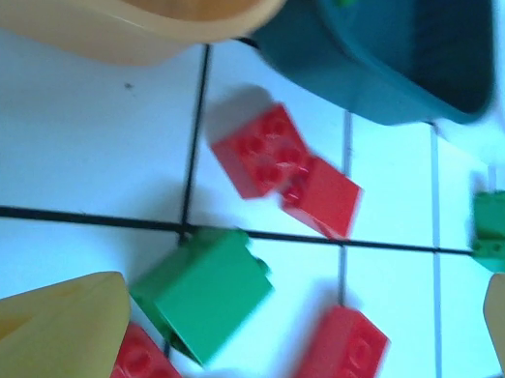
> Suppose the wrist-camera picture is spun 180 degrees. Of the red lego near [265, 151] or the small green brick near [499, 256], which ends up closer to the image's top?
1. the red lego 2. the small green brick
2
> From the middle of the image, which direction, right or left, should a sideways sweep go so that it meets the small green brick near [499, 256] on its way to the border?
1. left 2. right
2
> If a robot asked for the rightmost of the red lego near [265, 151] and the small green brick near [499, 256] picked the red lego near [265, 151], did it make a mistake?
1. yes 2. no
1
